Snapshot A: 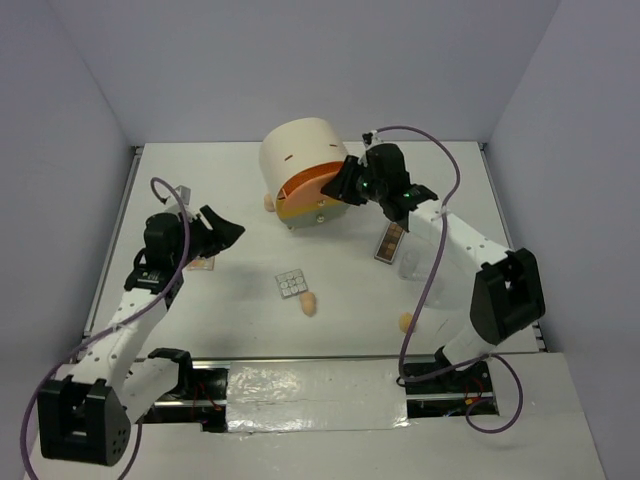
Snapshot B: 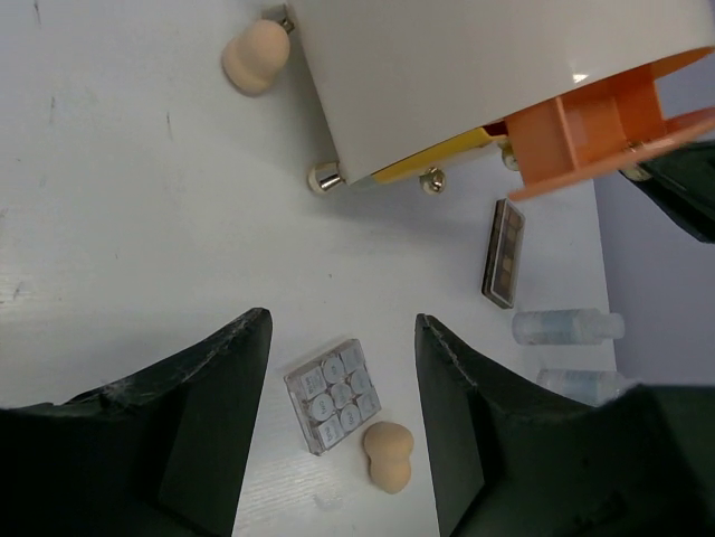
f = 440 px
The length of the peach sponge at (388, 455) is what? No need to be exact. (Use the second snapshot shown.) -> 2 in
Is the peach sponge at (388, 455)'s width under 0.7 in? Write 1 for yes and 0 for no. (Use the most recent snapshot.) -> 0
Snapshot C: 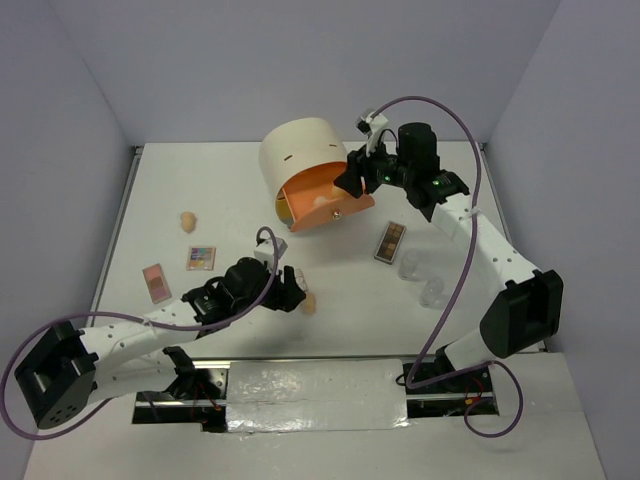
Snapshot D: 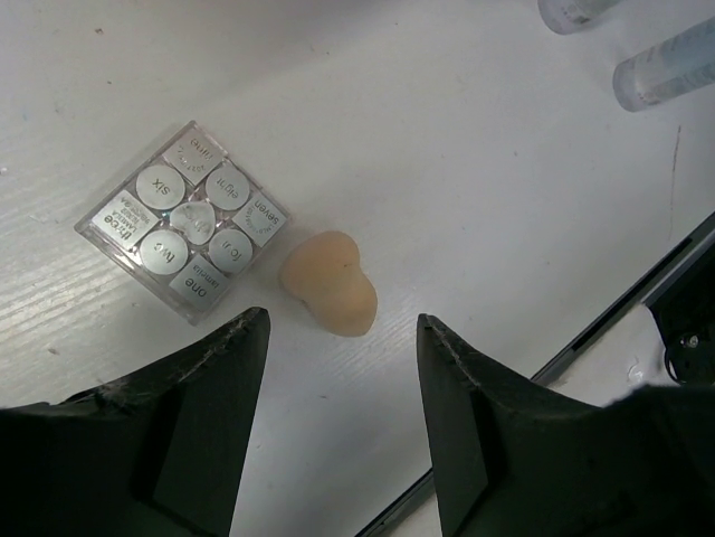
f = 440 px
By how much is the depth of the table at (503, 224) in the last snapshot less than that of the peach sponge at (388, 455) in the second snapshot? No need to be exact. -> 2 in
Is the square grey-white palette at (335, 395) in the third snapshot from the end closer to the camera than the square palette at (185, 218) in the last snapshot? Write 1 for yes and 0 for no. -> 0
